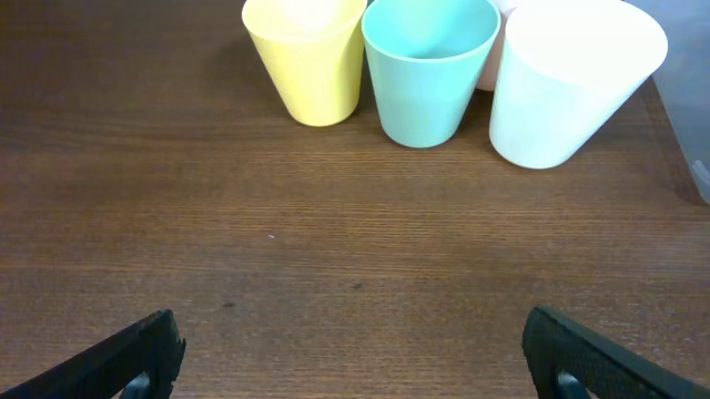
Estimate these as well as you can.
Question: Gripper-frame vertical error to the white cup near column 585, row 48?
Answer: That's 0.061 m up, gripper frame.

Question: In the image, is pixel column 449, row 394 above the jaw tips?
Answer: No.

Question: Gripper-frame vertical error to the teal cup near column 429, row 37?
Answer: That's 0.065 m up, gripper frame.

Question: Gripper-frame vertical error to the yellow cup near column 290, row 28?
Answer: That's 0.070 m up, gripper frame.

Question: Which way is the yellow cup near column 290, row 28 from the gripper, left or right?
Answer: I'm going with left.

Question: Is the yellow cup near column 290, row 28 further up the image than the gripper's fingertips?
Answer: Yes.

